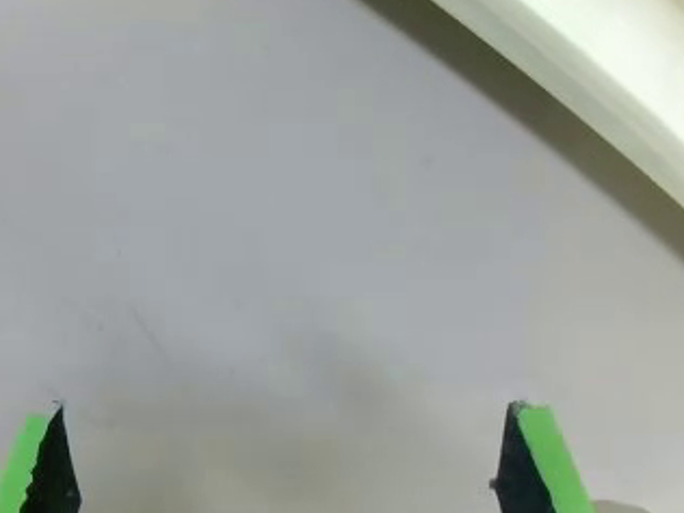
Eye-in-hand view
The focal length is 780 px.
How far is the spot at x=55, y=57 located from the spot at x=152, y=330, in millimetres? 99
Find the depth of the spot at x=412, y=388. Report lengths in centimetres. 26.8
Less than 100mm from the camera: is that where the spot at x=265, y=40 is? Nope.
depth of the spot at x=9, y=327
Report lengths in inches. 9.4
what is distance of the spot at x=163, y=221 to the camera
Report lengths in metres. 0.254
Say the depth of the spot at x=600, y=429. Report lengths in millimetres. 284
